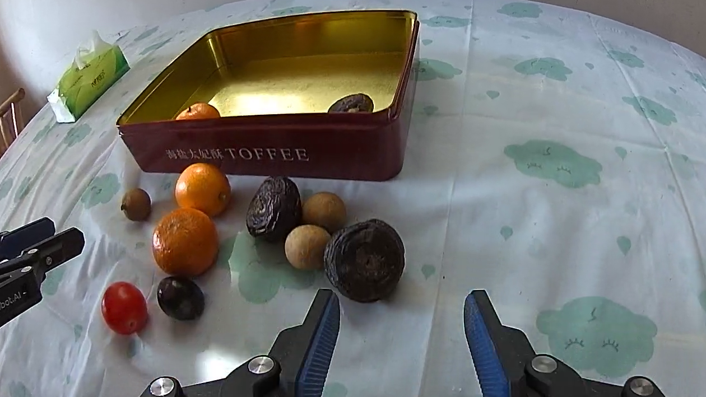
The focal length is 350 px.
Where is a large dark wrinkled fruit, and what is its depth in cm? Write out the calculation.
Position in the image: (365, 258)
Edge pixels: (325, 273), (404, 252)
Apparent size = √((404 - 325)² + (273 - 252)²) = 82 px
Real size ≈ 3.8 cm
Depth = focal length × real size / apparent size = 350 × 3.8 / 82 = 16.2 cm
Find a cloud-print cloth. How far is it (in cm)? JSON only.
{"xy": [571, 166], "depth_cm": 22.2}
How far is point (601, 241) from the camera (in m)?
0.183
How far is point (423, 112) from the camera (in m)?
0.263
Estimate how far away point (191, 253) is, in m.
0.163
